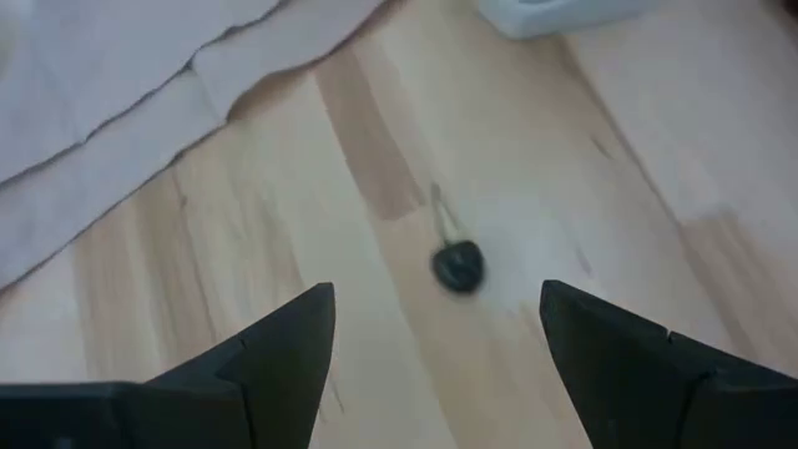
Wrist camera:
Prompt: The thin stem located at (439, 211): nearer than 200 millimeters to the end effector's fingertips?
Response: yes

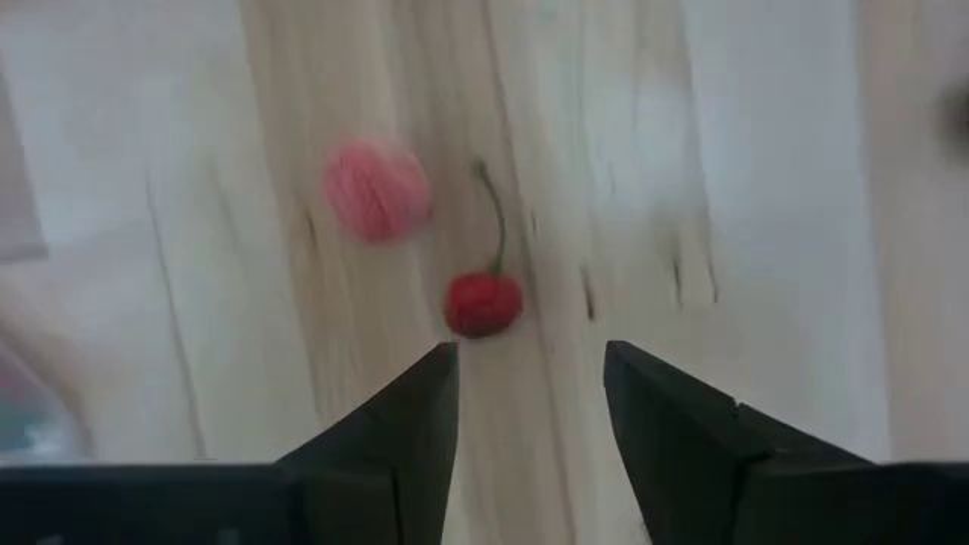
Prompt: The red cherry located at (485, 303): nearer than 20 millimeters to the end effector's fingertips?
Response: no

